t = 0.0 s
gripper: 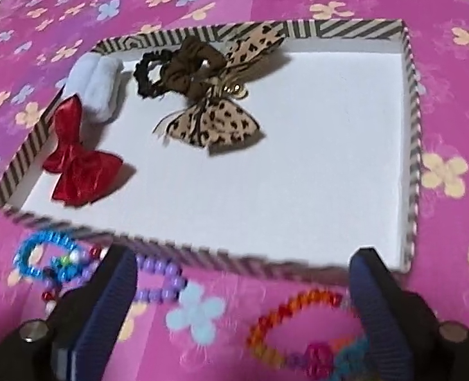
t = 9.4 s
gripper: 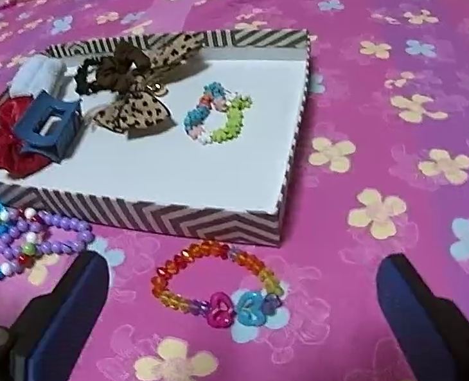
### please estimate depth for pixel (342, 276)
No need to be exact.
23 cm

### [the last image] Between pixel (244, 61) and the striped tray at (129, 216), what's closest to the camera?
the striped tray at (129, 216)

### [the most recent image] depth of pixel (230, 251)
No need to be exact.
25 cm

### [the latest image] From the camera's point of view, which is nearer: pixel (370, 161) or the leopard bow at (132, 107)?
pixel (370, 161)

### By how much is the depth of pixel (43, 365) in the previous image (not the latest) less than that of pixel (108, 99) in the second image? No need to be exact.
32 cm

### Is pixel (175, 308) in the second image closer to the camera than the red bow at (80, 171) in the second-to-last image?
yes

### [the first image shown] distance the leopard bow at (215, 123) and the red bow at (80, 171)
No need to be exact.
12 cm

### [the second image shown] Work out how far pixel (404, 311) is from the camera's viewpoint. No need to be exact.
10 cm

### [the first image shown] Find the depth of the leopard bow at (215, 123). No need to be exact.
31 cm

